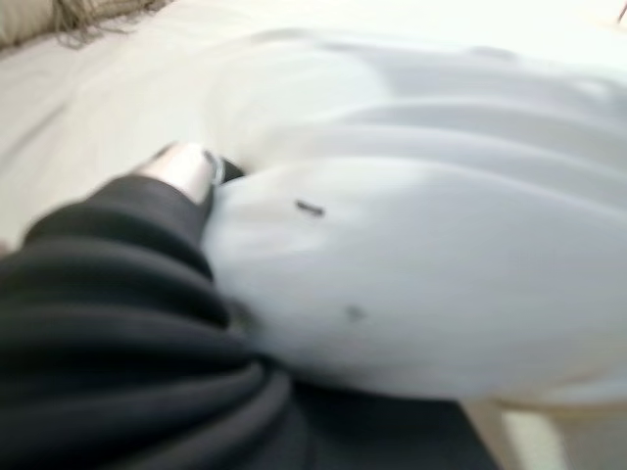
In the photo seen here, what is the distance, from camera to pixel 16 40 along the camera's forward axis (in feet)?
2.093

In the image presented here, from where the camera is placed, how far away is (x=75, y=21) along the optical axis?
753 millimetres

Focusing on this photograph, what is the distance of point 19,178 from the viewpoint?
0.341 metres

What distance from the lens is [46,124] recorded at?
42.1 centimetres

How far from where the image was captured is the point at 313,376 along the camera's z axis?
7.7 cm

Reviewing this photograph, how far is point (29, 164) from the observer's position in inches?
14.05

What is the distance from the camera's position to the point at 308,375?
7.7 centimetres

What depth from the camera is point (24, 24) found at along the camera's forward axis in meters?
0.663
